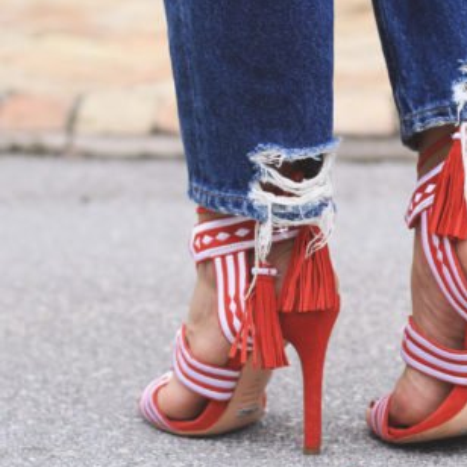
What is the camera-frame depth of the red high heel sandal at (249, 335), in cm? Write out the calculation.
Edges: (243, 218), (213, 436)
Physical span parallel to the image plane: about 15.7 cm
Span in pixels = sqrt((243 - 213)^2 + (436 - 218)^2) = 220 px
Focal length: about 4150 px
Distance from the camera = focal length * physical span / span in pixels = 4150 * 15.7 / 220 = 296.2 cm
